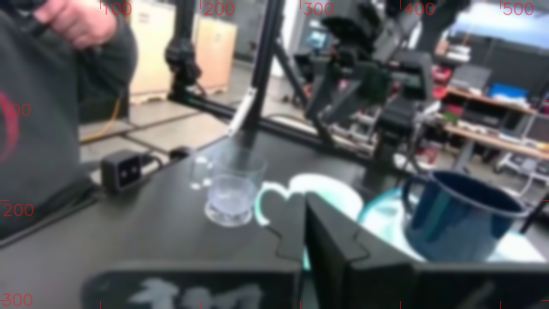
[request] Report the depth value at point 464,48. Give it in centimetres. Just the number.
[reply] 187.9
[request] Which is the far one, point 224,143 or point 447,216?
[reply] point 224,143
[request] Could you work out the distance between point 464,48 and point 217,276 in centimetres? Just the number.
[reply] 237.0
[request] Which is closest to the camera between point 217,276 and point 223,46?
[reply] point 217,276
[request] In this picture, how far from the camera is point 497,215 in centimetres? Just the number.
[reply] 26.8
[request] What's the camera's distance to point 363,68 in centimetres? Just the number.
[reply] 30.6
